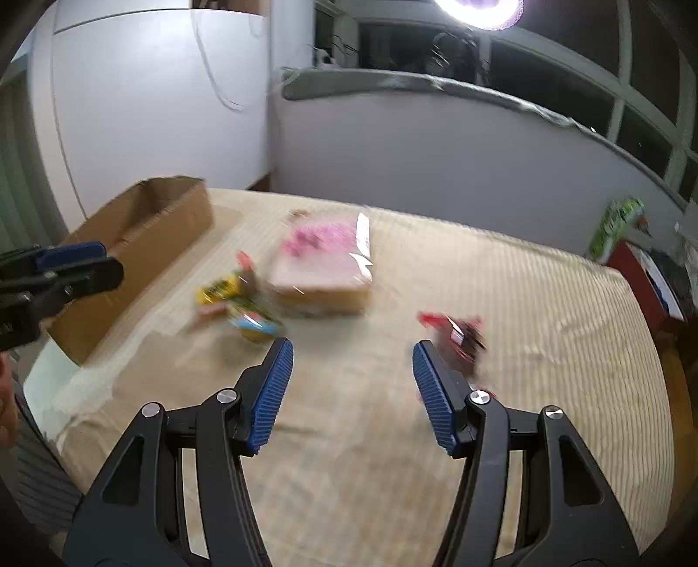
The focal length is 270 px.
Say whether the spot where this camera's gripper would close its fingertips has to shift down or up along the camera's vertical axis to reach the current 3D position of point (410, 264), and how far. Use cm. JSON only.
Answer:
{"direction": "up", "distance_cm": 4.9}

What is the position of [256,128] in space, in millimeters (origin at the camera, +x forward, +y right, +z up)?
(659, -265, 425)

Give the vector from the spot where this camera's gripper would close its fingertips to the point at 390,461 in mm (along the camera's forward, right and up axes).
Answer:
(7, 24, -77)

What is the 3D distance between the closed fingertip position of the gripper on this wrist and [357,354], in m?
0.072

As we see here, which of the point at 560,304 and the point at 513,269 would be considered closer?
the point at 560,304

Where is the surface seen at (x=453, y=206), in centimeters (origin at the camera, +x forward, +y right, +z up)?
(74.4, 31.3, 21.1)

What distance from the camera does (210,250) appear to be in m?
0.285

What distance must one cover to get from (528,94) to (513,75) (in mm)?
125

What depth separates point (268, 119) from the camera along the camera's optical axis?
0.692 metres

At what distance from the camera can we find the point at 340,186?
0.810m

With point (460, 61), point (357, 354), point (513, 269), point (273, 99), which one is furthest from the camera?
point (460, 61)

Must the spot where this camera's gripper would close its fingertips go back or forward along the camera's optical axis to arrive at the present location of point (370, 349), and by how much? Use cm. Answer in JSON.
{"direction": "forward", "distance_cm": 7.2}

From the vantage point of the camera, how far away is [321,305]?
21.6cm

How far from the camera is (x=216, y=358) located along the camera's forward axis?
0.609 ft

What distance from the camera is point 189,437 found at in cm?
6.0

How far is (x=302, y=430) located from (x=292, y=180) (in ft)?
2.682

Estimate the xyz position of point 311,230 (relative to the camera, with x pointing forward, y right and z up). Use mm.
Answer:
(249, -35, 43)

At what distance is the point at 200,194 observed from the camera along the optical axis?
275 millimetres

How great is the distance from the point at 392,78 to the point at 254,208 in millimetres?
516

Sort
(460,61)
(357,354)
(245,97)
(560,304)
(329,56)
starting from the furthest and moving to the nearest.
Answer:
(460,61) > (329,56) > (245,97) > (560,304) > (357,354)

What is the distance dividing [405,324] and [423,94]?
24.52 inches

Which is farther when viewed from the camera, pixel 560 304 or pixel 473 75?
pixel 473 75

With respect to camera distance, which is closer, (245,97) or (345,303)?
(345,303)

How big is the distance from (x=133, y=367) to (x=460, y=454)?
243mm

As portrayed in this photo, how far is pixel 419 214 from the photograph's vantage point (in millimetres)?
799

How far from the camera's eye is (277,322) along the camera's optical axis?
214mm

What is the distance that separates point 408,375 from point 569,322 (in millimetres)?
193
